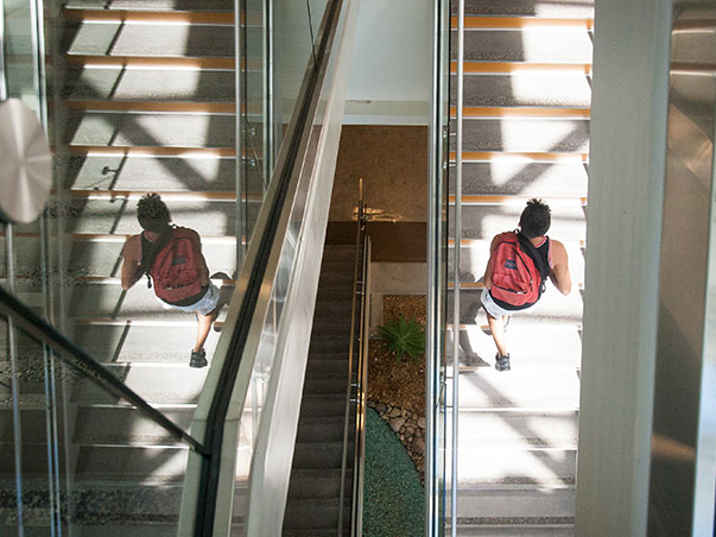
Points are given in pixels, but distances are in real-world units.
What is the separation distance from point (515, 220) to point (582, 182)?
0.45 metres

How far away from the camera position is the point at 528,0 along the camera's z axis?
4.91 m

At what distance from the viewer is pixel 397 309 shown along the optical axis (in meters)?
10.4

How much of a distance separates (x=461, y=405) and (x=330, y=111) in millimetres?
1915

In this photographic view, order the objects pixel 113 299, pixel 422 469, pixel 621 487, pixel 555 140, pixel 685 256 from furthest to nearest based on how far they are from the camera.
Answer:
1. pixel 422 469
2. pixel 555 140
3. pixel 113 299
4. pixel 621 487
5. pixel 685 256

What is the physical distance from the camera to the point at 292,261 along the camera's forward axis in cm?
269

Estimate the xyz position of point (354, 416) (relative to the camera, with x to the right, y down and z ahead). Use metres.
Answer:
(-0.03, 1.26, 6.68)

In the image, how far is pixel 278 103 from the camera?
3061 mm

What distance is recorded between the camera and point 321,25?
372cm

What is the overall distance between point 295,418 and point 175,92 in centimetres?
129

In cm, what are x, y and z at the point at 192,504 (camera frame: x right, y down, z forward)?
(-28, 40, 136)

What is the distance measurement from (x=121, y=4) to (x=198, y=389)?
1.46 m

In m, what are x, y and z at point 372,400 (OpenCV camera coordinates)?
(0.18, 1.67, 9.86)

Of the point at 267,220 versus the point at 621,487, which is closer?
the point at 621,487

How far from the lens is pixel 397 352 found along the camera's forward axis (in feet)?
32.7

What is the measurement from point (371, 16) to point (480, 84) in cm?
154

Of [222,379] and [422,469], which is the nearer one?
[222,379]

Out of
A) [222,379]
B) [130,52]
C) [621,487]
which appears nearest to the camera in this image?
[621,487]

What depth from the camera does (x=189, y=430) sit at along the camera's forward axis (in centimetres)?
144

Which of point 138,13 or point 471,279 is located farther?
point 471,279

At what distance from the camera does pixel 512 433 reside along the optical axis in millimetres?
4637

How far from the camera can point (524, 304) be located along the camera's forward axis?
4.46m

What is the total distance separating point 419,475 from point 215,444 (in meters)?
7.91
